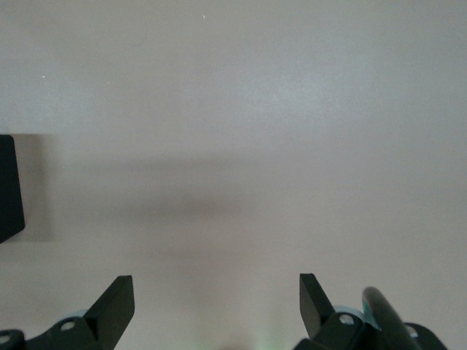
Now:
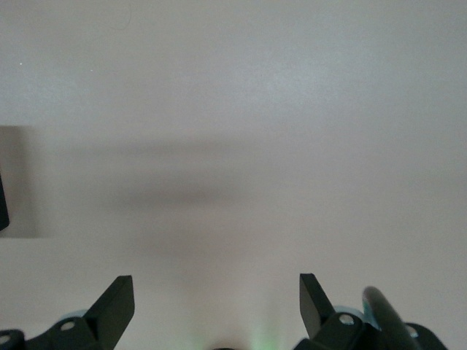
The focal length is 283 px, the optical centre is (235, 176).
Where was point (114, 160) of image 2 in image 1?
[126, 167]
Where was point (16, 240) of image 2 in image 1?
[30, 243]
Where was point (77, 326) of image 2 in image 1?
on the gripper
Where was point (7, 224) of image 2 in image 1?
[23, 228]
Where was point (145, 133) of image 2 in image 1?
[157, 141]
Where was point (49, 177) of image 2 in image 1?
[65, 183]
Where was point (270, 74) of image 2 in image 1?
[275, 86]
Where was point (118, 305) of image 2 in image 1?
on the gripper
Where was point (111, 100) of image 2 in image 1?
[125, 110]
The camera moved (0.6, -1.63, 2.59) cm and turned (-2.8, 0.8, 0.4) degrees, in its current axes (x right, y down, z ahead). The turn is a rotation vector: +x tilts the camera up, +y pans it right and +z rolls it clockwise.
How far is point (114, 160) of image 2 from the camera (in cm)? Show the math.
Same point in image 1: (126, 167)
Lens distortion: small
Without the rotation = (126, 167) rotated by (2.8, -0.8, -0.4) degrees = (121, 154)
Shift in x = 121 - 114 = 7 px, too small to triangulate
Depth by eye ~ 59.7 cm
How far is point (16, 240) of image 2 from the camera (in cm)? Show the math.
Same point in image 1: (30, 243)
Lens distortion: small
Without the rotation = (30, 243) rotated by (2.8, -0.8, -0.4) degrees = (27, 231)
Shift in x = 27 - 16 = 11 px
Pixels from centre = 27 - 235 = -208 px
Depth = (focal length * move right - pixels from centre * move ahead) / shift = (283 * 0.6 - (-208) * 2.59) / 11 = (169.8 - (-538.72)) / 11 = 708.52 / 11 = 64.4 cm
